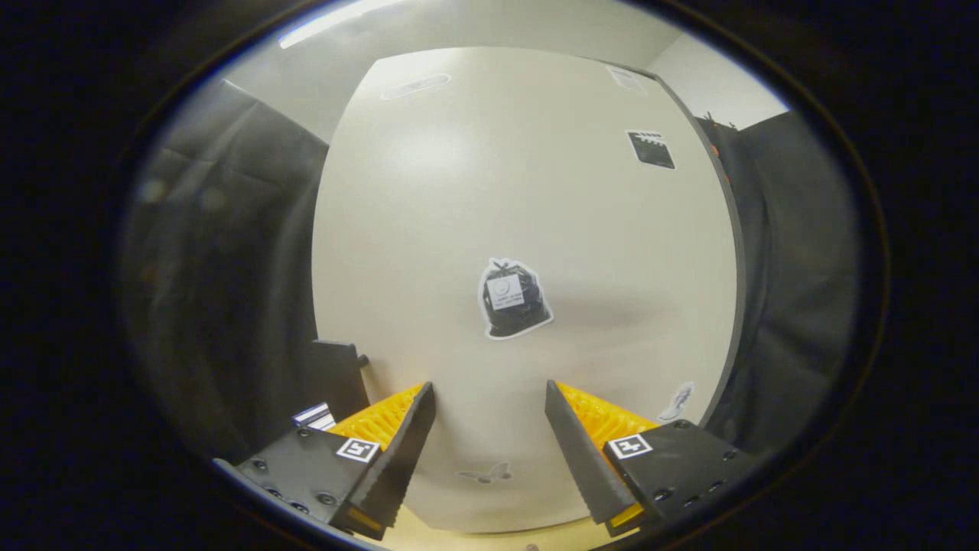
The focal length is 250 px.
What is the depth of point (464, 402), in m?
0.145
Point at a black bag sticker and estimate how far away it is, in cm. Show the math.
Position in the image: (511, 293)
Edge pixels: (481, 305), (540, 284)
Span in the image = sqrt((540 - 481)**2 + (305 - 284)**2) = 63 px
Real span ~ 3.7 cm
Depth = focal length * real span / span in the image = 250 * 3.7 / 63 = 14.7 cm
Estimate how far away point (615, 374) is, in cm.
14.1
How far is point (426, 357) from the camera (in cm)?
14.6
